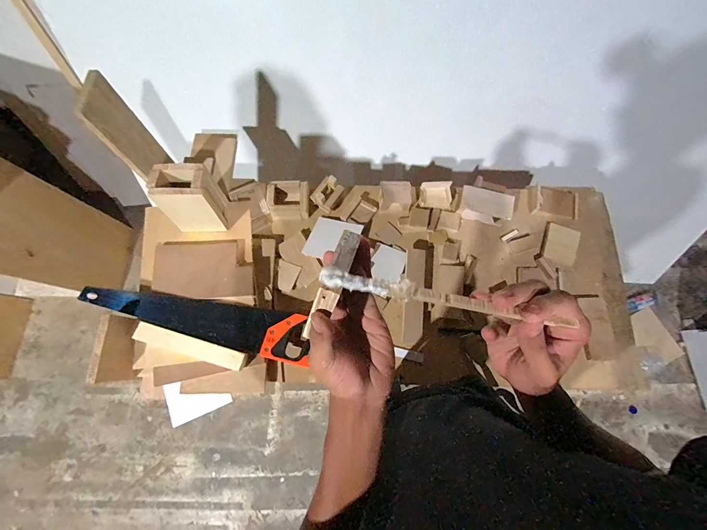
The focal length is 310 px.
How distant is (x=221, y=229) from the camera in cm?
75.4

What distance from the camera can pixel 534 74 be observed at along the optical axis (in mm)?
1045

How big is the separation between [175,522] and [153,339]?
1.18m

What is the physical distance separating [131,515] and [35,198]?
1.36m

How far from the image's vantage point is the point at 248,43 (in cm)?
91.2

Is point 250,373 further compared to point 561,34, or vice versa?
point 561,34

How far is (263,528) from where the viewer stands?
1303 millimetres

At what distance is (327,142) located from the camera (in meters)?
1.13

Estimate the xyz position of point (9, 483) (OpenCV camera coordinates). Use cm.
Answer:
(-146.3, 92.9, 130.6)

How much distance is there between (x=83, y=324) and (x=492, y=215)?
1871 mm

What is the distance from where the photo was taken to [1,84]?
1230 mm

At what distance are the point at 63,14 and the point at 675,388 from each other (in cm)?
258.5

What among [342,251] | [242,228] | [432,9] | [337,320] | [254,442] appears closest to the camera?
[342,251]

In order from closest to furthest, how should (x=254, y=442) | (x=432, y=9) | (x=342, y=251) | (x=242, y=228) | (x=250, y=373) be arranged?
1. (x=342, y=251)
2. (x=250, y=373)
3. (x=242, y=228)
4. (x=432, y=9)
5. (x=254, y=442)

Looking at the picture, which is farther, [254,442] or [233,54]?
[254,442]

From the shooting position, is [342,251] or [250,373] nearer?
[342,251]

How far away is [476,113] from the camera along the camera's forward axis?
3.698 ft

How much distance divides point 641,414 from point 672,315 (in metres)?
0.51

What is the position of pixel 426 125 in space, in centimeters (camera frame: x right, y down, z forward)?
(27.0, -51.6, 113.7)

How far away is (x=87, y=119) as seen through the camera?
543 mm

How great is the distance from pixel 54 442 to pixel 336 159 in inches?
69.73

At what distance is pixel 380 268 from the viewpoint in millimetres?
781

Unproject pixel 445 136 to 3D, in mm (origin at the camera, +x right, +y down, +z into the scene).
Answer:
(346, -485, 1161)
